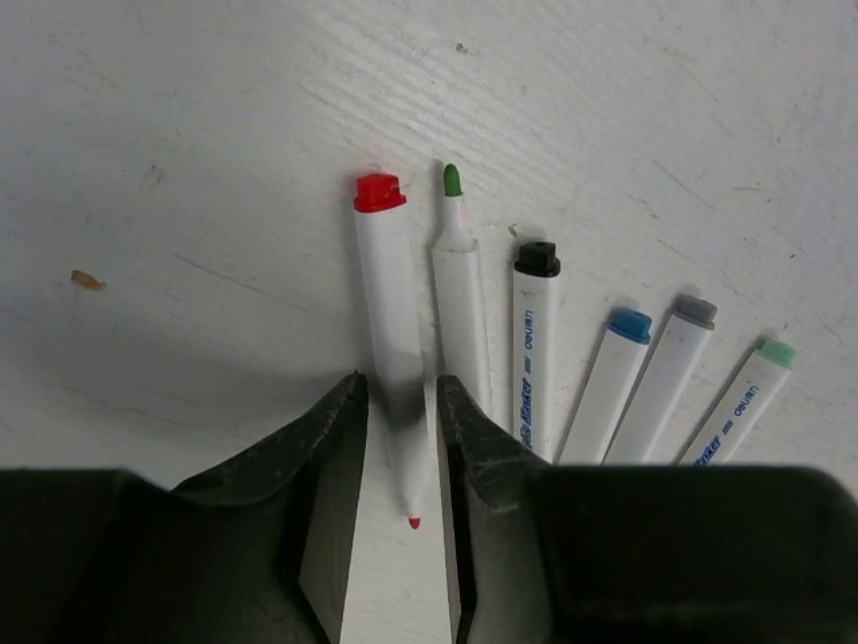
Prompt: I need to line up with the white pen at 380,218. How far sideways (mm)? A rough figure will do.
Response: Left 4 mm.

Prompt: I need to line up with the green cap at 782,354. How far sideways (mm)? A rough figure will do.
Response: Right 132 mm.

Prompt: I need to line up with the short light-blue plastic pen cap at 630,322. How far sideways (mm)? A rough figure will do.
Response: Right 69 mm.

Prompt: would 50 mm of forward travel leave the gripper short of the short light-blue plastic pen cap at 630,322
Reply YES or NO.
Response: NO.

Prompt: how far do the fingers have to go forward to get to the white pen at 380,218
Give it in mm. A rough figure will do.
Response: 17 mm.

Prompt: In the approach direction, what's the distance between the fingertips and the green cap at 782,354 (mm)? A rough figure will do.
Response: 27 mm.

